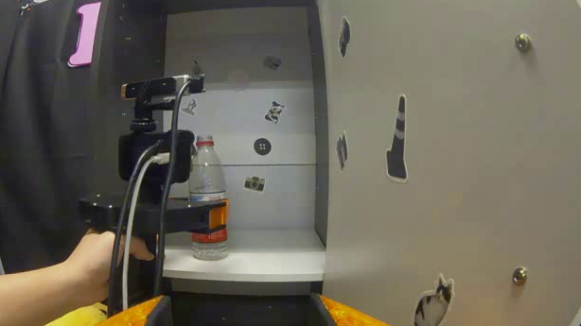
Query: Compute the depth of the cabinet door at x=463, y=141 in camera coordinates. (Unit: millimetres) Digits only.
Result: 131
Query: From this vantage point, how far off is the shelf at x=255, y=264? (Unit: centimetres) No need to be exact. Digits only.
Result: 44
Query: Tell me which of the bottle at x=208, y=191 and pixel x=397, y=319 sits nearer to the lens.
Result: pixel x=397, y=319
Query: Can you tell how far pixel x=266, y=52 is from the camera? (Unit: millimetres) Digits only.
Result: 655
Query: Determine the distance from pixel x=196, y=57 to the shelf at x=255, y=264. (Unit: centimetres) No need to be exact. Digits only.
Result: 52
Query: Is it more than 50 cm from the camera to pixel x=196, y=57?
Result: yep
